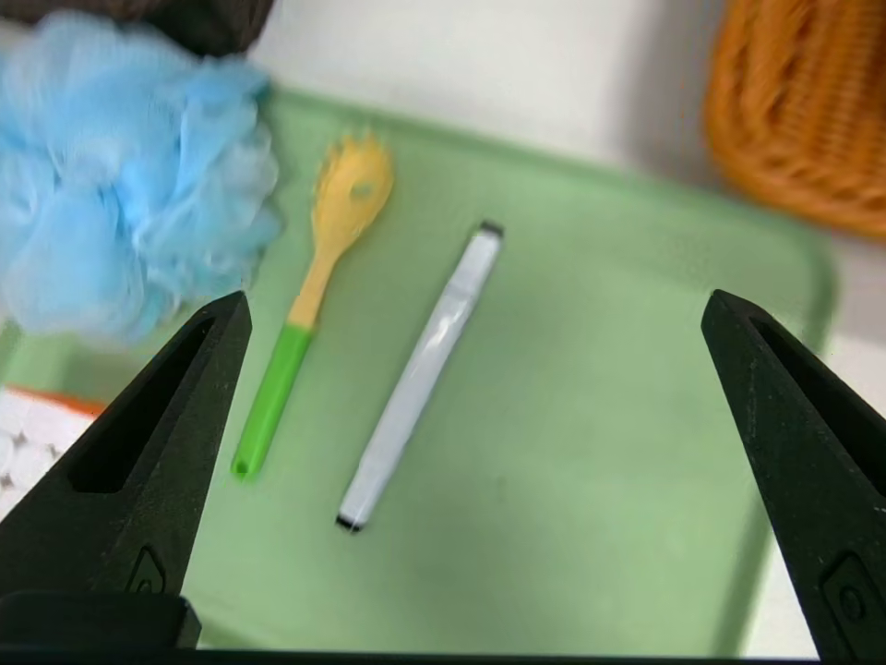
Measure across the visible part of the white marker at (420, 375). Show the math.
True span ≈ 16.4 cm
Opposite edges: (346, 528), (493, 225)
Span in the image = √((493 - 346)² + (528 - 225)²) = 337 px
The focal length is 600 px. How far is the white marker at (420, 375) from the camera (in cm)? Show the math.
Depth = focal length · true span / span in the image = 600 · 16.4 / 337 = 29.2 cm
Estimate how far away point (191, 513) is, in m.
0.098
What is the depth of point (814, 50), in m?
0.288
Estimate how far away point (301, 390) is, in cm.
30.3
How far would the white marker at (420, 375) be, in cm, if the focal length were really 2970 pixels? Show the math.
Depth = focal length · true span / span in the image = 2970 · 16.4 / 337 = 144.5 cm
